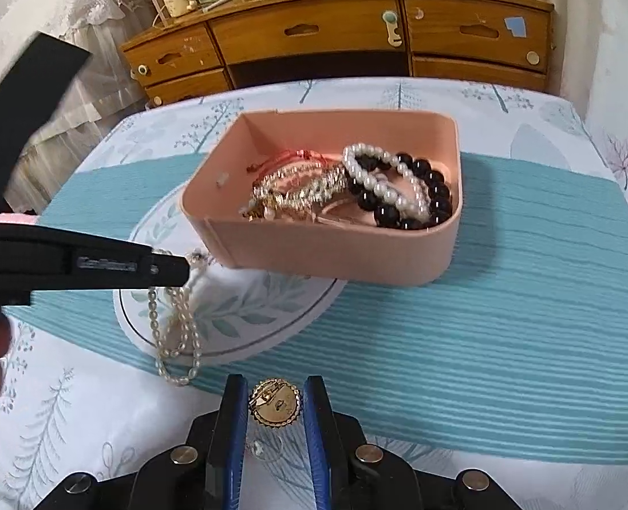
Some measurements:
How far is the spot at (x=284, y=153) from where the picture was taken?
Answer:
30.9 cm
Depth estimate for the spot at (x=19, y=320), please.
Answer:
26.3 cm
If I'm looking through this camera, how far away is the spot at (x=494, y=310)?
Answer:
18.4 cm
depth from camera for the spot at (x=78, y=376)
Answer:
20.6 cm
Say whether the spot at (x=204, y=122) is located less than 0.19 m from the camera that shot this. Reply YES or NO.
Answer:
NO
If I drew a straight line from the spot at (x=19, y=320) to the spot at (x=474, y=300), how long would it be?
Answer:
40.5 cm
